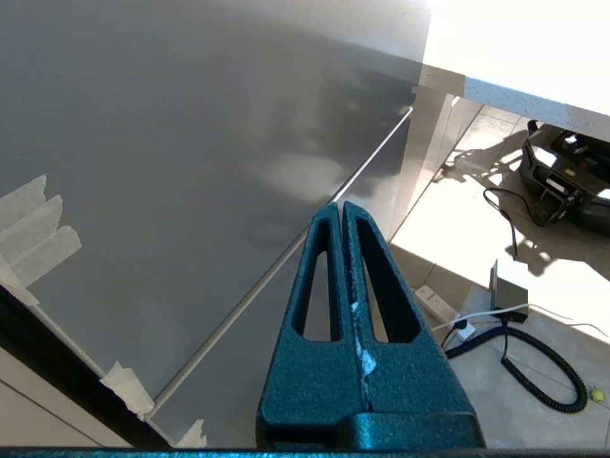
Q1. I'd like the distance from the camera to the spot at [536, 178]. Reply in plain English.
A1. 1.58 m, roughly.

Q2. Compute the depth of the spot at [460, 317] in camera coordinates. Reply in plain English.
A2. Around 1.26 m.

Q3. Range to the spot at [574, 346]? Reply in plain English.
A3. 1.22 m or so.

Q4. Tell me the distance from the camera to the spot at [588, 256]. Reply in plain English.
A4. Roughly 1.45 m.

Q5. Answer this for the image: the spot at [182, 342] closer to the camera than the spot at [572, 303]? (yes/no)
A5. yes

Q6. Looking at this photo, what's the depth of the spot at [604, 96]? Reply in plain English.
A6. About 0.62 m.

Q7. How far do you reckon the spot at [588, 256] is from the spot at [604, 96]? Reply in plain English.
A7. ~1.04 m

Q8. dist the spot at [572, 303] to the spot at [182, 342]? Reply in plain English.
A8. About 1.35 m apart.

